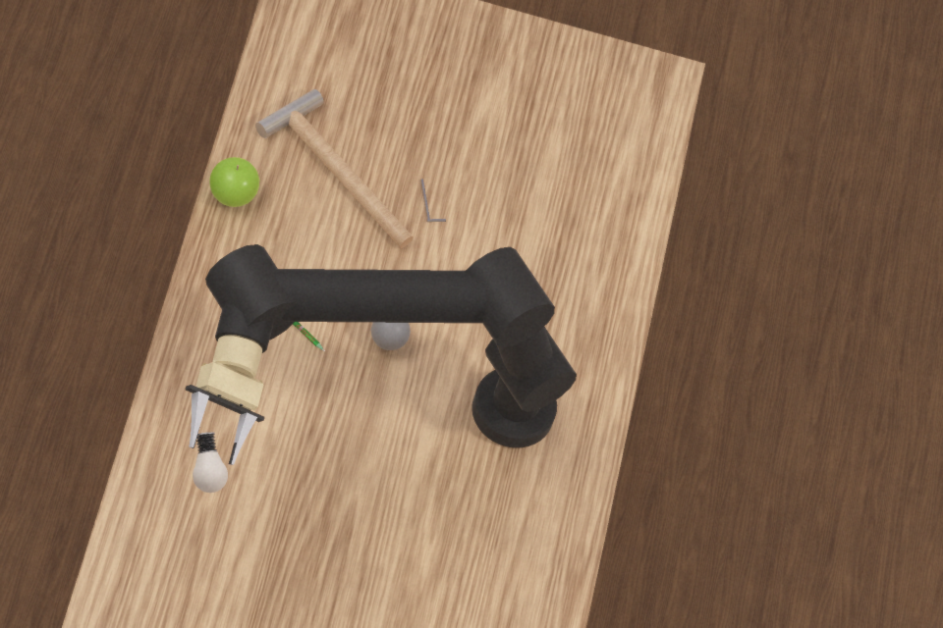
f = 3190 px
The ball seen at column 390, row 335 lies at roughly 4.56 m from the camera.
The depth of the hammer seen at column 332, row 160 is 4.73 m.
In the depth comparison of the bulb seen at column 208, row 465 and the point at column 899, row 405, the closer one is the bulb seen at column 208, row 465.
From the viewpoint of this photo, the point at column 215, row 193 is 4.65 m away.
